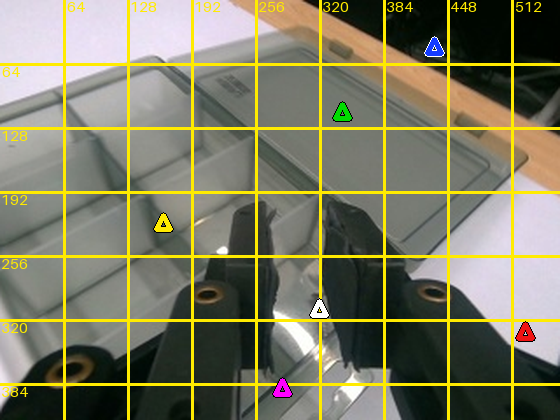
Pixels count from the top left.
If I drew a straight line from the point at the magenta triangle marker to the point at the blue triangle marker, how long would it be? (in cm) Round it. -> 189
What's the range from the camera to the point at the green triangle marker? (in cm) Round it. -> 28
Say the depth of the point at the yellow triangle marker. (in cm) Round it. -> 18
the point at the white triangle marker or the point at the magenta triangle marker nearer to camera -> point at the magenta triangle marker
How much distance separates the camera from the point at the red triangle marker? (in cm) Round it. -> 19
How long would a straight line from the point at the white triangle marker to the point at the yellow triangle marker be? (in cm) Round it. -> 9
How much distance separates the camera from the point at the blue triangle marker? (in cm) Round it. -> 171
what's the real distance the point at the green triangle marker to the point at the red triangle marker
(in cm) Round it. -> 18
